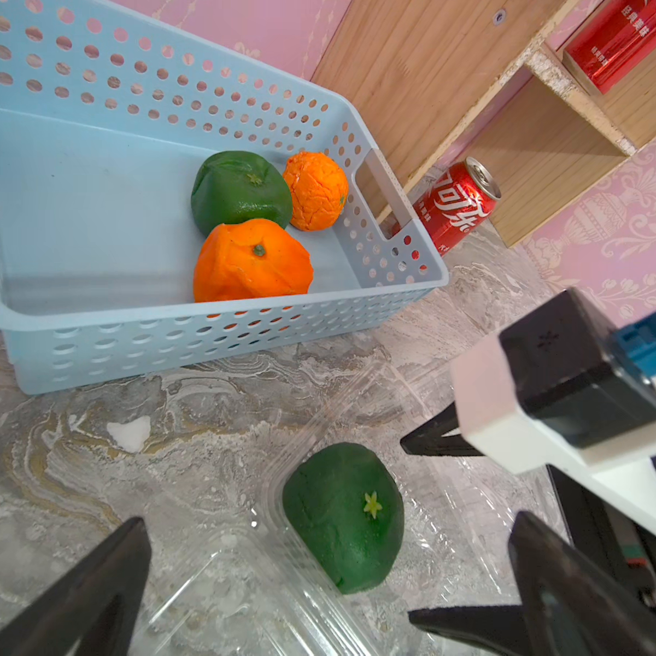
Taken left-right from the claw, the light-blue basket at [86, 105] is located 0.175 meters to the left.
Depth-wise, along the approach, the light-blue basket at [86, 105] lies in front of the fingers by 0.238 meters.
The up/down move of the end effector in its own frame that lines it up with the light-blue basket at [86, 105] is 0.099 meters up.
